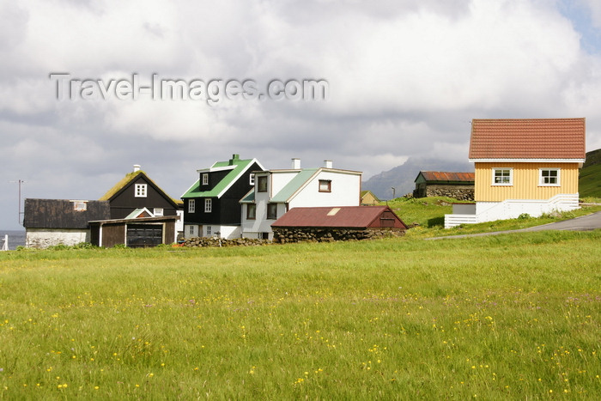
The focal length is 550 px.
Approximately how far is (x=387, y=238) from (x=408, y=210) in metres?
24.1

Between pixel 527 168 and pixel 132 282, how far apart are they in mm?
40841

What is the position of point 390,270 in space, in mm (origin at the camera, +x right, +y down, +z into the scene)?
(3438, 2698, 20984)

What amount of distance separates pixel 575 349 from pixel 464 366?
2.05 m

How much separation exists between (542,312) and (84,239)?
62.8 m

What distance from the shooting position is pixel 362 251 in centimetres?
3341

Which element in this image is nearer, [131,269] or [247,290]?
[247,290]

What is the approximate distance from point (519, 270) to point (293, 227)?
33.2 meters

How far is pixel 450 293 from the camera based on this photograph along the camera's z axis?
16312 mm

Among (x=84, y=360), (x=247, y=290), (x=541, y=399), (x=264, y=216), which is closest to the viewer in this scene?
(x=541, y=399)

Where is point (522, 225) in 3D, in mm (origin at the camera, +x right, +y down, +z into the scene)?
(16818, 1887, 41500)

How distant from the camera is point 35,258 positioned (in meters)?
34.0

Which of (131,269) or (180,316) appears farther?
(131,269)

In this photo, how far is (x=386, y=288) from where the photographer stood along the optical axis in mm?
17312

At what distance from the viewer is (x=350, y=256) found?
94.3 ft

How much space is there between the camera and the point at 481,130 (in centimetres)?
5278

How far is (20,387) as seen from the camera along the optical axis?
7211mm

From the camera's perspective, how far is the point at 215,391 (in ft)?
23.3

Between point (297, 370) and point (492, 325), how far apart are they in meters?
4.57

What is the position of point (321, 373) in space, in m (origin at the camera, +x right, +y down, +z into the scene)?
(0.30, 2.46, 7.76)

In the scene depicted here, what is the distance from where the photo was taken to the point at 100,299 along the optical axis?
51.6 feet

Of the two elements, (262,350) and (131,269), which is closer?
(262,350)

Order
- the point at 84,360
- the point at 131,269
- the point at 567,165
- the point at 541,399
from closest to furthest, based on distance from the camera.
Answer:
the point at 541,399 → the point at 84,360 → the point at 131,269 → the point at 567,165
